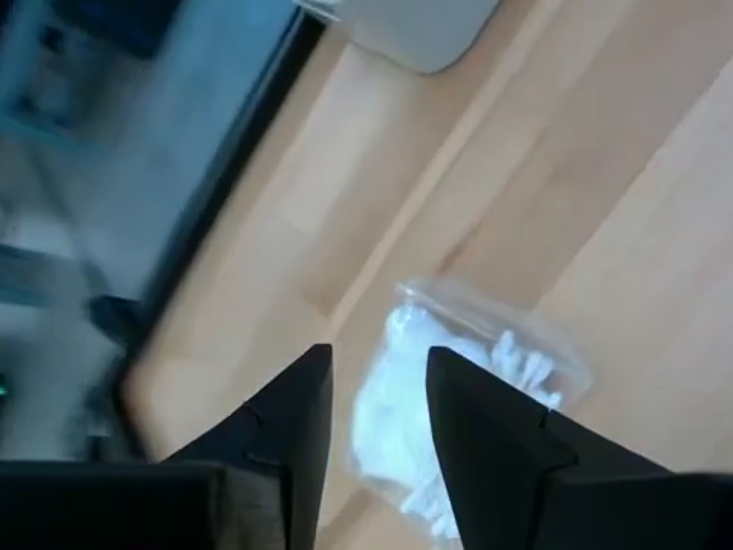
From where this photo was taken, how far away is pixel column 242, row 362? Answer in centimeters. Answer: About 33.4 cm.
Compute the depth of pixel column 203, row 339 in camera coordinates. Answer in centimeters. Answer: About 36.4 cm.
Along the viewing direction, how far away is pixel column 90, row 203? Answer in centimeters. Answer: About 259.2 cm.
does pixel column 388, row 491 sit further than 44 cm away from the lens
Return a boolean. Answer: False
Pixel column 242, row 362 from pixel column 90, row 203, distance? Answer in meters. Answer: About 2.705 m.
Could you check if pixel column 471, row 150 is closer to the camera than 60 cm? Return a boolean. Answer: True
